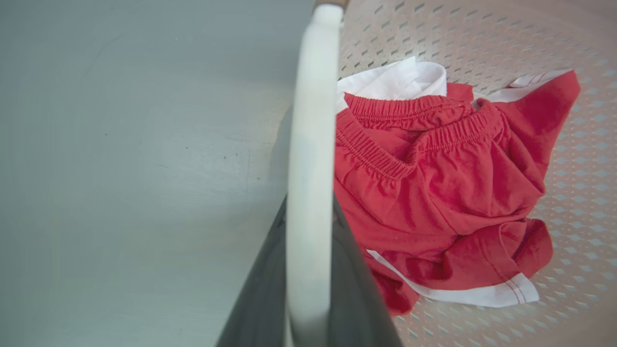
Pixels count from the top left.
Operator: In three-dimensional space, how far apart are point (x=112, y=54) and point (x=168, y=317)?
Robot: Approx. 9.4in
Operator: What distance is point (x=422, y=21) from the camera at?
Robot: Approx. 5.7in
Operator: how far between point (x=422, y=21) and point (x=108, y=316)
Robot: Approx. 13.6in
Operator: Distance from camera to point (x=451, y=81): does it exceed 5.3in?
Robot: Yes
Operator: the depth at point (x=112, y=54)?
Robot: Approx. 7.4in
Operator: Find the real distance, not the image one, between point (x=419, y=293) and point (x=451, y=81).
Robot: Approx. 7.4in
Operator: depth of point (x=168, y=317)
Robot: Approx. 8.5in
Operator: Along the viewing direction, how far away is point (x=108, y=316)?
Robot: Approx. 8.1in
